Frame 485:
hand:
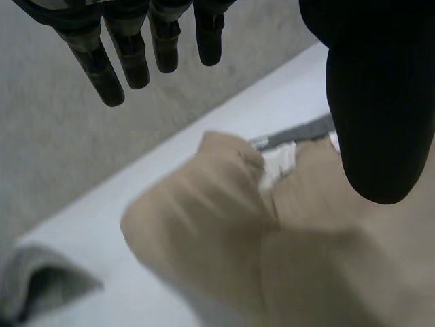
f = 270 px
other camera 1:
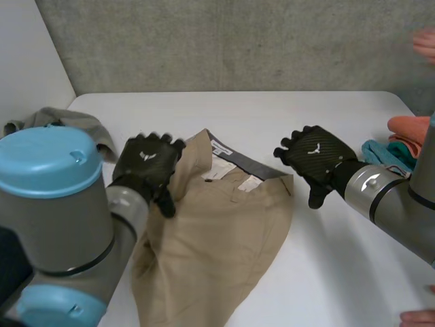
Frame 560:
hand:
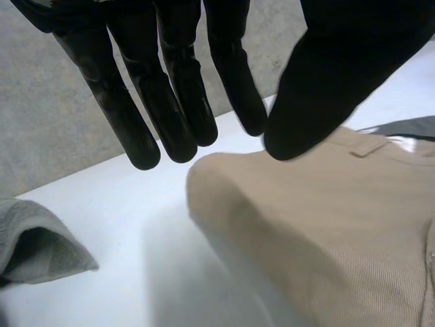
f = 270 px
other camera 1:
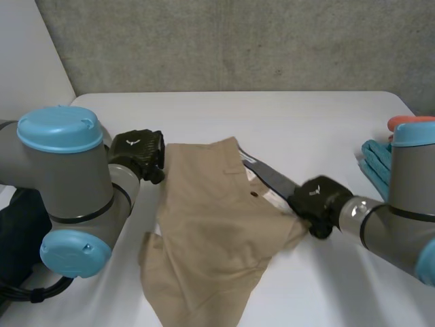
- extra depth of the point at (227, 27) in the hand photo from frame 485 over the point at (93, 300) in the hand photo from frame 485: 38.3 centimetres
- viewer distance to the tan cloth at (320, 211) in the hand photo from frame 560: 23.1 centimetres
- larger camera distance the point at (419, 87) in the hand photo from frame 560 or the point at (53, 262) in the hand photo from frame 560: the point at (419, 87) in the hand photo from frame 560
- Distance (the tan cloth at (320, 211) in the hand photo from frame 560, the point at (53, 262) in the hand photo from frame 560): 28.2 centimetres
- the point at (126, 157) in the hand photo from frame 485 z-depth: 69.3 centimetres
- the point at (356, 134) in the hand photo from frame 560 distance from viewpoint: 34.4 centimetres
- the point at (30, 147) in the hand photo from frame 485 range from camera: 60.2 centimetres
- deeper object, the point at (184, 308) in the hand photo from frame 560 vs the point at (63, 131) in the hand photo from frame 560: the point at (63, 131) in the hand photo from frame 560
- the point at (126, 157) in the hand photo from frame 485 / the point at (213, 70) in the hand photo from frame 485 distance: 33.2 centimetres
